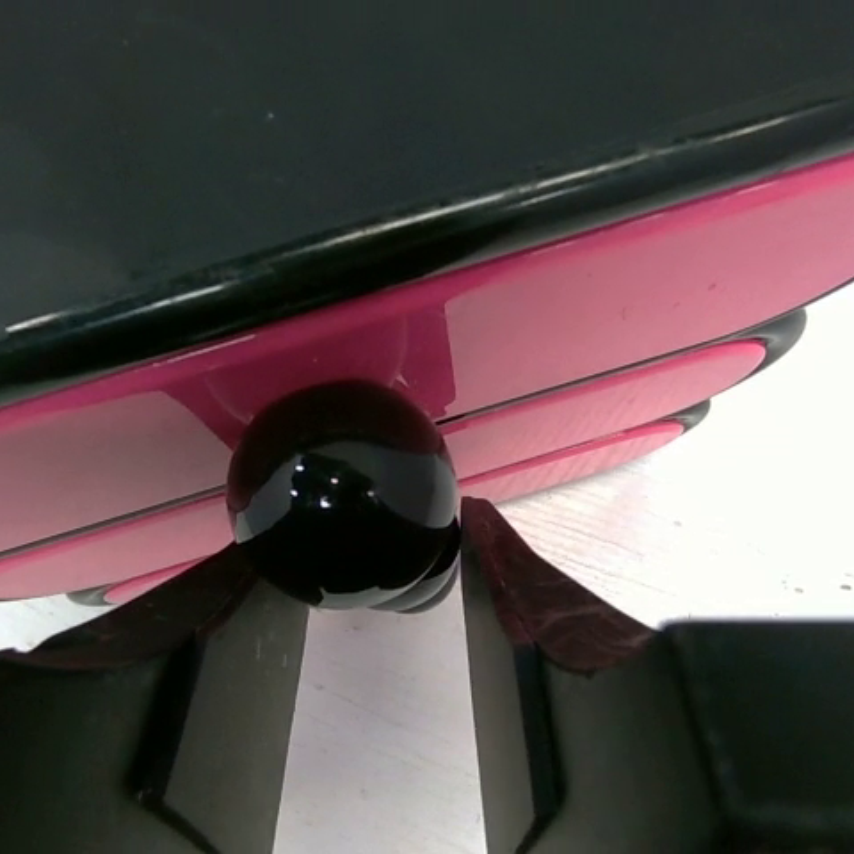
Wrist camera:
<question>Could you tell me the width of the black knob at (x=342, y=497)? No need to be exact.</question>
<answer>Around 3 cm, I'd say.</answer>
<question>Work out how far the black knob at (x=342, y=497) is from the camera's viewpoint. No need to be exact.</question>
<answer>I'd estimate 9 cm.</answer>
